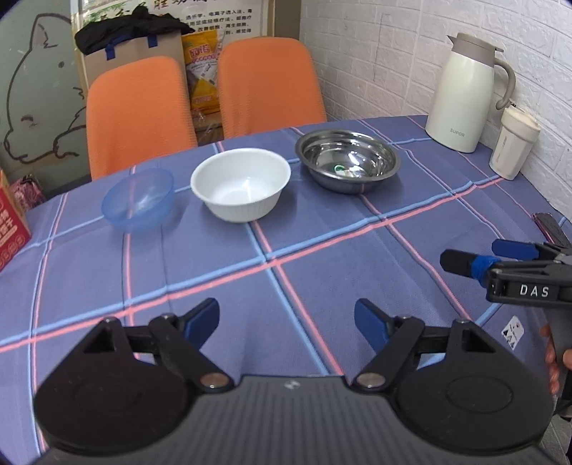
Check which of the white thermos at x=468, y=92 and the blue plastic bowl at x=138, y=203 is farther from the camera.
The white thermos
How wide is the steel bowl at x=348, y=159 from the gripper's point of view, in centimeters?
13 cm
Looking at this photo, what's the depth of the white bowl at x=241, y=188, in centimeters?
33 cm
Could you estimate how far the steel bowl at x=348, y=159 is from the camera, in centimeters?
37 cm
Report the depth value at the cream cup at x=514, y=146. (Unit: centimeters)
36 cm
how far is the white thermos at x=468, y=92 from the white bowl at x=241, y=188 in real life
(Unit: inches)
18 in
